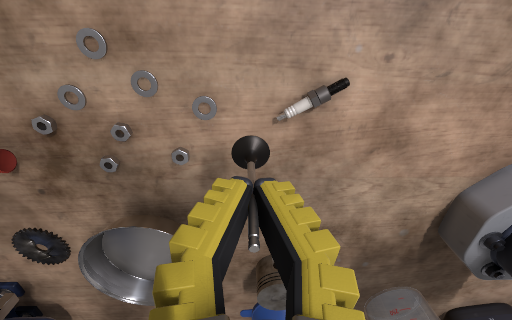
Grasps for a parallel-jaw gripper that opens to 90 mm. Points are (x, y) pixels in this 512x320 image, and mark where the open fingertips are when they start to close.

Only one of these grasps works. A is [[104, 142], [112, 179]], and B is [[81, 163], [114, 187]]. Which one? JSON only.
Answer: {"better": "A", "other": "misses"}

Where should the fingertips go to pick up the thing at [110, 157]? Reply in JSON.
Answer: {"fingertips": [[94, 149], [128, 173]]}

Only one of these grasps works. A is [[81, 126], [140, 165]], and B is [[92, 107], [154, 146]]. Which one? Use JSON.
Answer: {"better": "B", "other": "misses"}

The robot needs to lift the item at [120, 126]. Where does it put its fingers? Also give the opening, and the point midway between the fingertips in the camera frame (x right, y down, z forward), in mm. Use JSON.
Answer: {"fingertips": [[106, 115], [139, 144]], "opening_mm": 41, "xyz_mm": [-135, -30, 242]}

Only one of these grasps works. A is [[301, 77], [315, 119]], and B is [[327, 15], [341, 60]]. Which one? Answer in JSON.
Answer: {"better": "A", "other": "misses"}

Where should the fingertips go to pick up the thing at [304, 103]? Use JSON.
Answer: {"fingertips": [[303, 79], [316, 116]]}

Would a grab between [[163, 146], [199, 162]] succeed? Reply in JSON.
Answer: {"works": true}

